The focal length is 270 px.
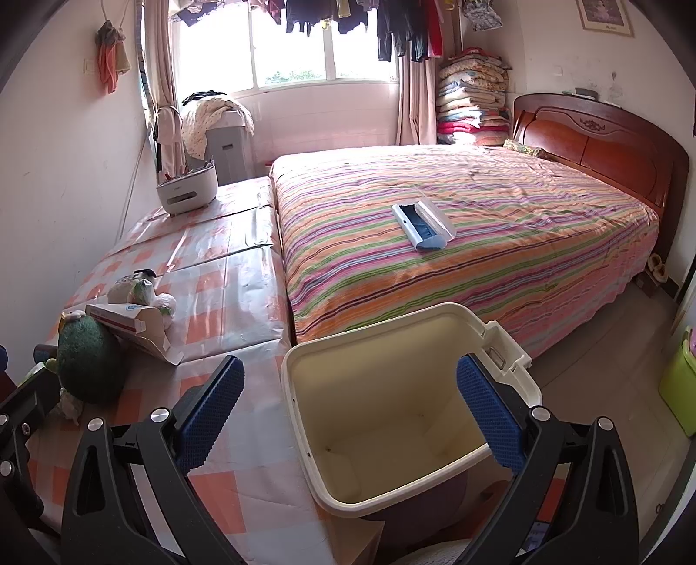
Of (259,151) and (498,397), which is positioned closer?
(498,397)

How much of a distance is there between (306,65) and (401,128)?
1.220 metres

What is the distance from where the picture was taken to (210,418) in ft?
0.250

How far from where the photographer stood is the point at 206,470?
159 millimetres

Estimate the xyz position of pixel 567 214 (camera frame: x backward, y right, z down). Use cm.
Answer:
(-55.7, 62.6, -20.5)

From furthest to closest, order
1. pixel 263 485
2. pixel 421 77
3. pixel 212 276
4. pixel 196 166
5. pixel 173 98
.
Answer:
pixel 421 77 > pixel 196 166 > pixel 173 98 > pixel 212 276 > pixel 263 485

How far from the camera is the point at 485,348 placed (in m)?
0.266

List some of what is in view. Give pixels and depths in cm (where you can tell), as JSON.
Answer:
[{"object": "cream trash bin", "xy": [305, 352], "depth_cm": 26.0}, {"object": "striped cover", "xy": [479, 226], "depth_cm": 46.6}, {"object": "carton", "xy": [131, 324], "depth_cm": 21.4}, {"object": "green container", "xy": [679, 383]}]

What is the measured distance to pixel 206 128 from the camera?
157.5 cm

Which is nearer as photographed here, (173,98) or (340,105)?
(173,98)

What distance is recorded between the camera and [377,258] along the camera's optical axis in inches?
15.52

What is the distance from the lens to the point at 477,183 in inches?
29.07

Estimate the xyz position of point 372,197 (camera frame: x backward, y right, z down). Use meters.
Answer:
(-0.623, 0.056, -0.213)

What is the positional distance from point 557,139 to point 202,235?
2.365m

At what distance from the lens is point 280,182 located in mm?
956

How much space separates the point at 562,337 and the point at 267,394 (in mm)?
842

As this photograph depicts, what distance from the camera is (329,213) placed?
56.4 centimetres

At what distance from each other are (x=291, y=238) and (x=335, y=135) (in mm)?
2423
